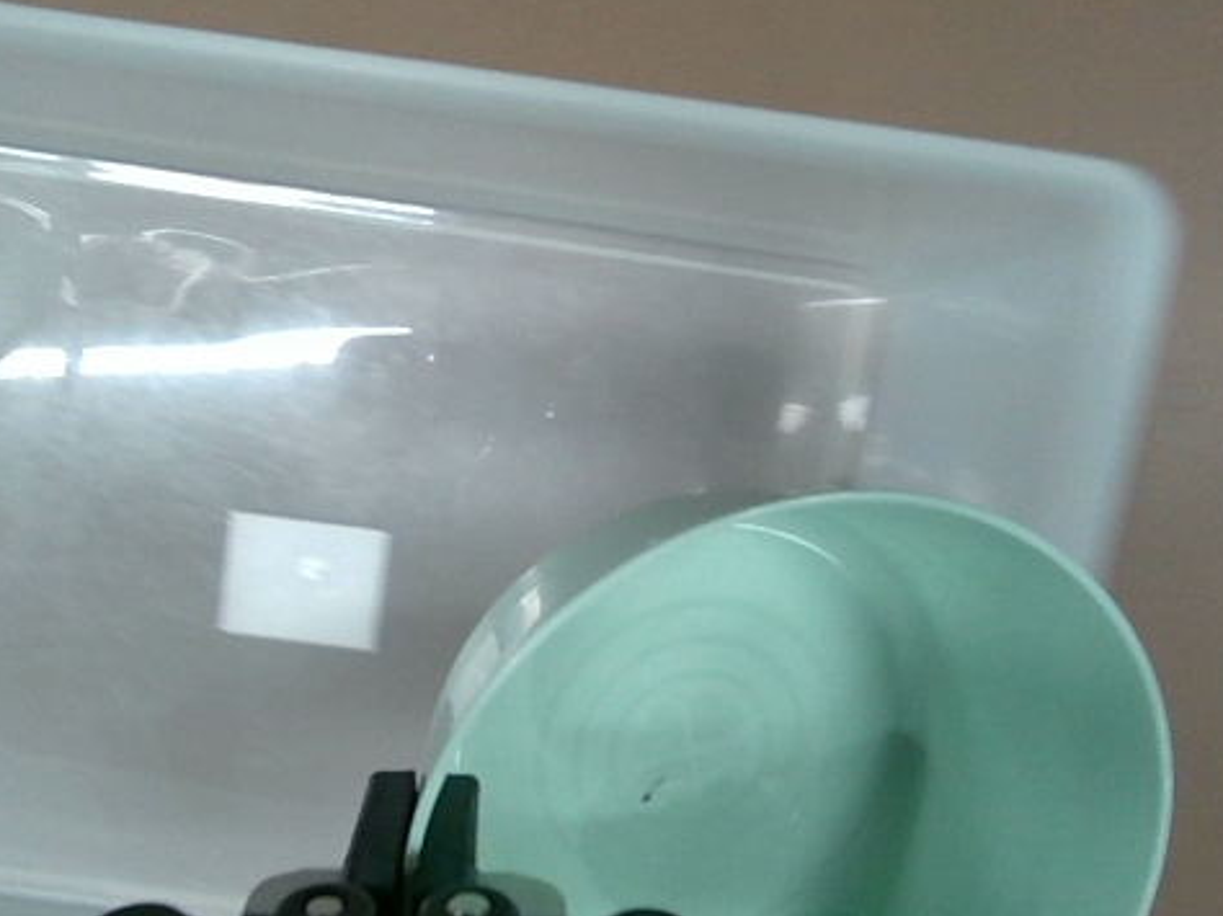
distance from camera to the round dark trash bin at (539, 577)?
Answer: The camera can't see the round dark trash bin from here.
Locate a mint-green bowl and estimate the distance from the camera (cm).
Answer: (860, 767), 19.2 cm
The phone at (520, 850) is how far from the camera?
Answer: I can't answer that: there isn't a phone in the photo.
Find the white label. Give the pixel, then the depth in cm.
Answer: (305, 581), 29.2 cm
